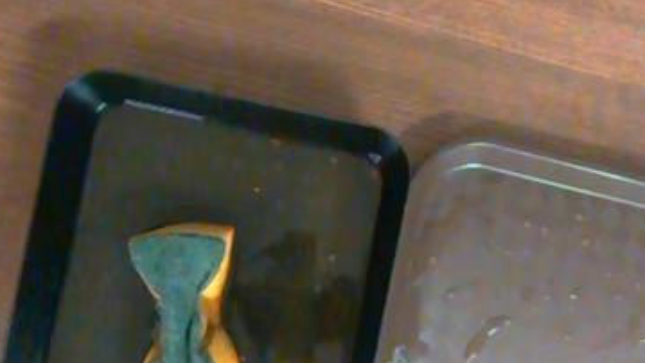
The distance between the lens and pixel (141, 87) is 318 mm.
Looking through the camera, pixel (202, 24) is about 363 mm away.
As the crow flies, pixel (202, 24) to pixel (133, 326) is 182 mm.
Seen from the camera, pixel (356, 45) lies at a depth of 367 mm.
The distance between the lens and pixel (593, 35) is 377 mm.
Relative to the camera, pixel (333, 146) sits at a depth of 349 mm.
